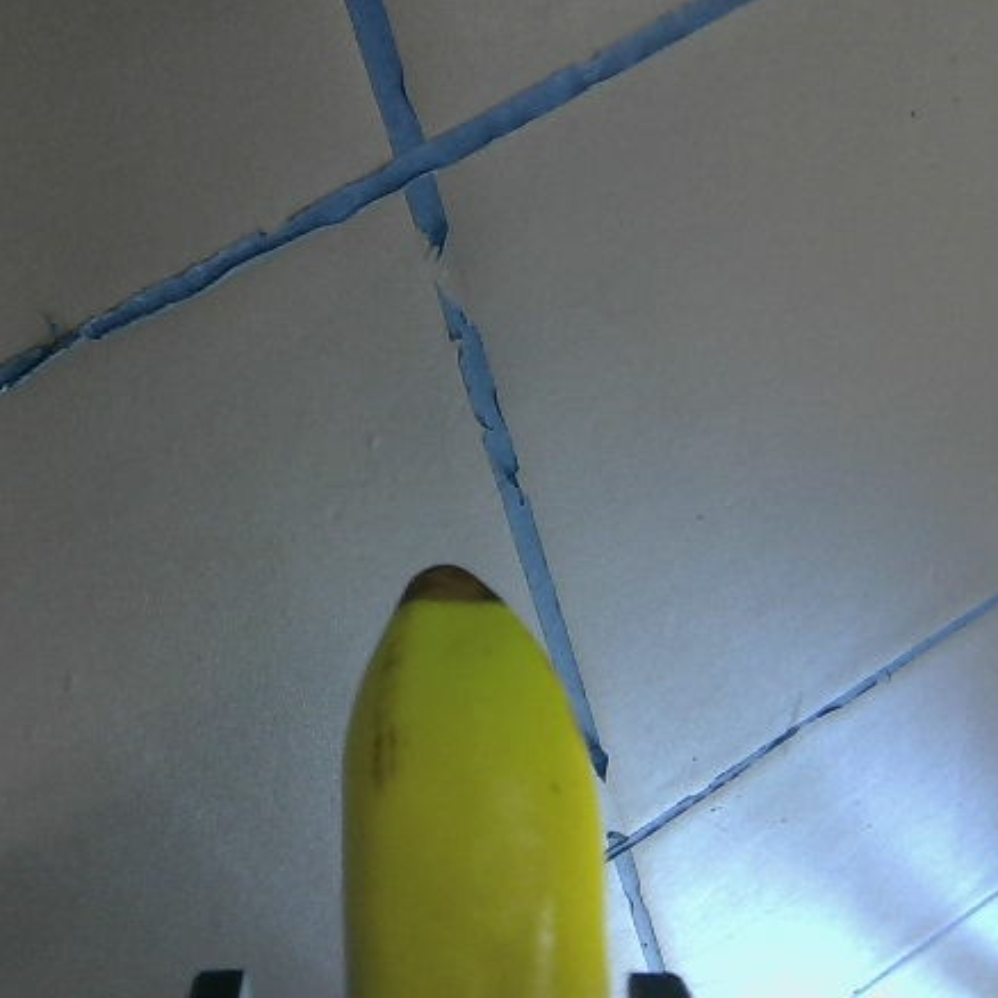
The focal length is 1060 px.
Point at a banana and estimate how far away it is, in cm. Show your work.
Pixel: (472, 828)
Edge pixels: (345, 781), (593, 781)
Span in the image = 593 - 345 = 248 px
True span ≈ 3.5 cm
Depth = focal length · true span / span in the image = 1060 · 3.5 / 248 = 15.0 cm
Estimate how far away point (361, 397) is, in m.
0.335
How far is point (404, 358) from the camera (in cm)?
33.4
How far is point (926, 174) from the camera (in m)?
0.394
